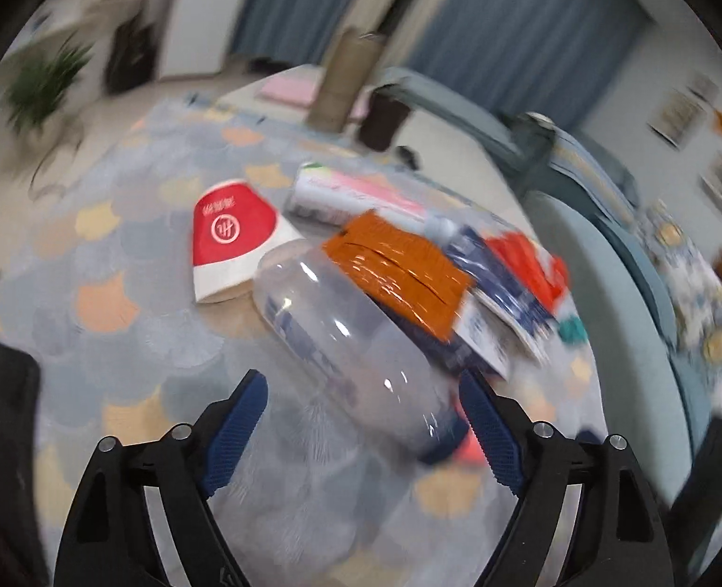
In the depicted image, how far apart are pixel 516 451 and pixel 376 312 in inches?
4.55

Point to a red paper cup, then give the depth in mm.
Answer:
(230, 239), 177 mm

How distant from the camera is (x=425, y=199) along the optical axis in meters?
0.391

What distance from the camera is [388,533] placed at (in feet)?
0.432

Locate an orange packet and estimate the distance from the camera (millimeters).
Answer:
(402, 267), 209 millimeters

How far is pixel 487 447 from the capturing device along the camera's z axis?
0.082m

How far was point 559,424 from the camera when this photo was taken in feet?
0.786

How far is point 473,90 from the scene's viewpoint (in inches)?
64.35

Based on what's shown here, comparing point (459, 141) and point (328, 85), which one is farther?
point (459, 141)

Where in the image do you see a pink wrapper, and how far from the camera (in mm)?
(469,448), 168 mm

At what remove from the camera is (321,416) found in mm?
166

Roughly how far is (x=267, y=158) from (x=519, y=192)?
1146 millimetres

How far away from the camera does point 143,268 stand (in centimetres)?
16.8

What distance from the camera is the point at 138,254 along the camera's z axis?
17.1cm

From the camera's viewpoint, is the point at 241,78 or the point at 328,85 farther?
the point at 241,78

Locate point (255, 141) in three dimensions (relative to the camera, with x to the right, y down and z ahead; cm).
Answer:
(-13.5, -19.4, 31.6)

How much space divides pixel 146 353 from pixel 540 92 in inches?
101.50

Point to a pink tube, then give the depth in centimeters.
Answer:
(364, 199), 24.7 centimeters

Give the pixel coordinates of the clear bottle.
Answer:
[350, 338]

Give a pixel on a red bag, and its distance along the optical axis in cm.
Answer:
[528, 267], 26.1 cm

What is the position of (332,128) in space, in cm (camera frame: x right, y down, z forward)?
(-4.6, -26.3, 40.7)

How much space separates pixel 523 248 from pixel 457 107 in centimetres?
122.7

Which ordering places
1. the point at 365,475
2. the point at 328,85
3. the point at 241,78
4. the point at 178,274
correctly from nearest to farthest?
the point at 365,475 < the point at 178,274 < the point at 328,85 < the point at 241,78
